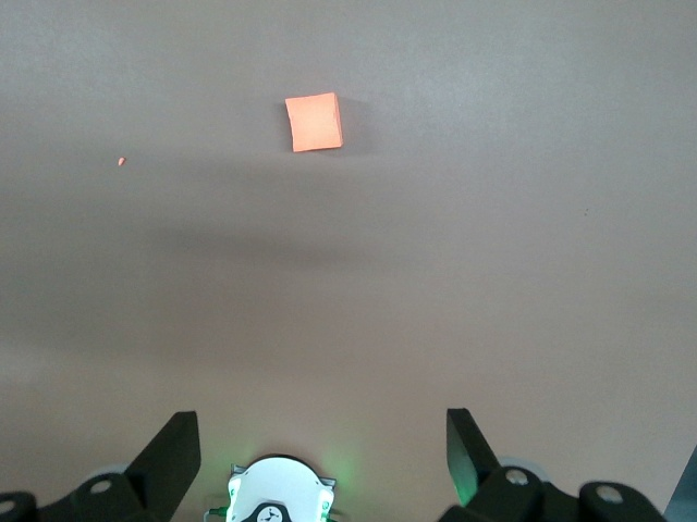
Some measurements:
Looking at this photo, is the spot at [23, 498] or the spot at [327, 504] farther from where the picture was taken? Of the spot at [23, 498] and the spot at [327, 504], the more remote from the camera is the spot at [327, 504].
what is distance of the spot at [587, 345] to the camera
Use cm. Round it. The spot at [587, 345] sits 64 centimetres from the camera.
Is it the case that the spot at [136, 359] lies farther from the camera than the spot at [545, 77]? Yes
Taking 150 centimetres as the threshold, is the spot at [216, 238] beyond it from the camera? No
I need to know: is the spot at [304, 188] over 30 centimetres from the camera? Yes
